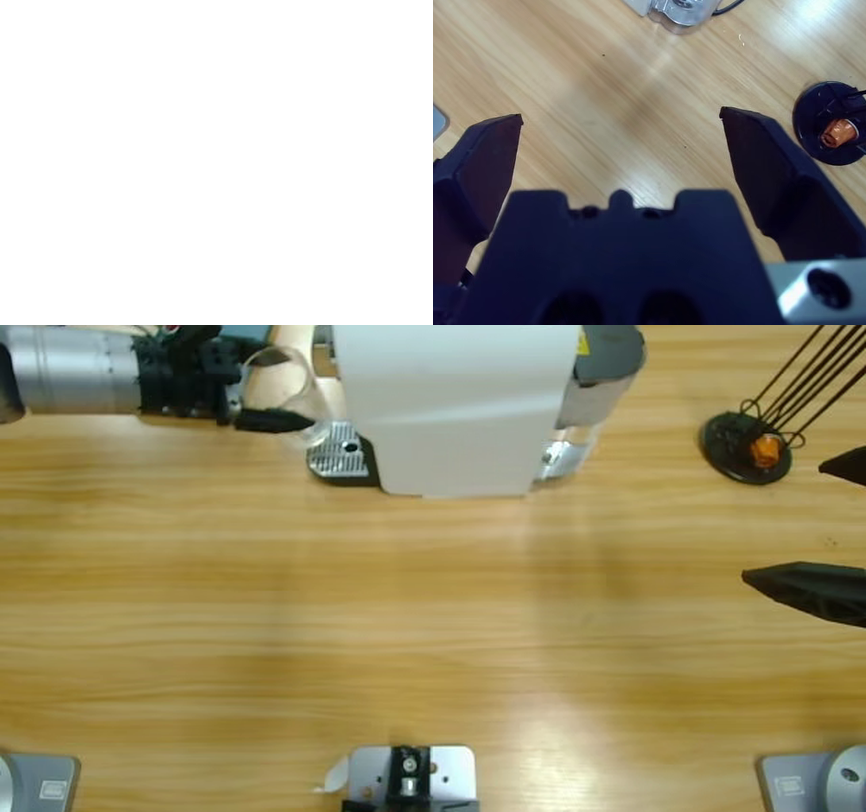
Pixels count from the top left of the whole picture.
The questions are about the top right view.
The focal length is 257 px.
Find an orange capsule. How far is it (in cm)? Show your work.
Pixel: (837, 129)
Endpoints: (832, 121), (843, 145)
Span in pixels = √((843 − 832)² + (145 − 121)²) = 26 px
Physical span ≈ 3.0 cm
Distance = focal length × physical span ÷ span in pixels = 257 × 3.0 ÷ 26 = 29.7 cm
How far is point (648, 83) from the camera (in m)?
0.34
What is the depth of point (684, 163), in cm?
32.7
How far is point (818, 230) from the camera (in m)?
0.07
